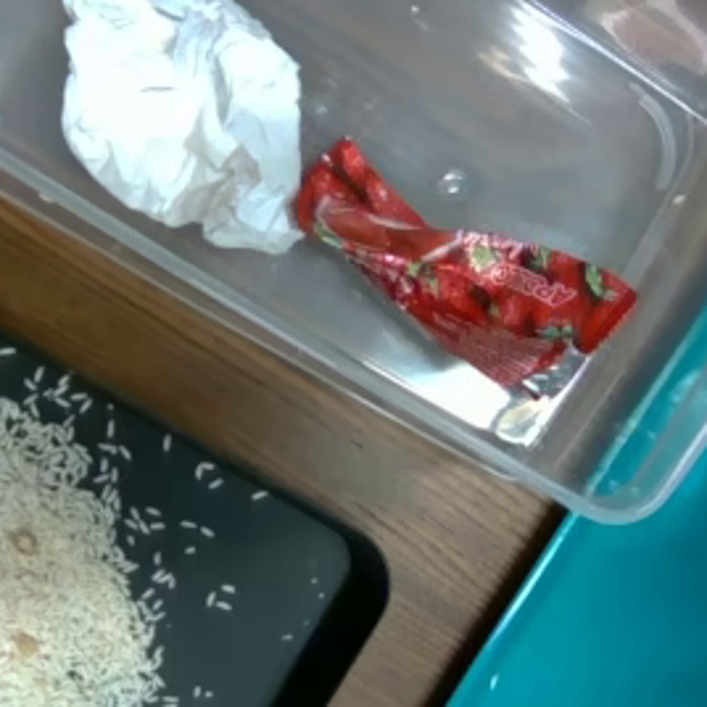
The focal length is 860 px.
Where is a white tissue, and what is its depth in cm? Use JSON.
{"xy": [183, 75], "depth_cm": 30.5}
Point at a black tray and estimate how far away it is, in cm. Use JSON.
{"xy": [265, 655], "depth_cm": 36.5}
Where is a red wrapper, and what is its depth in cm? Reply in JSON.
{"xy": [513, 302], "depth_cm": 30.7}
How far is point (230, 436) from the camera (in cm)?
35.8
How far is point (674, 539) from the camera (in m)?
0.370
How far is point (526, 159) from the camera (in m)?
0.352
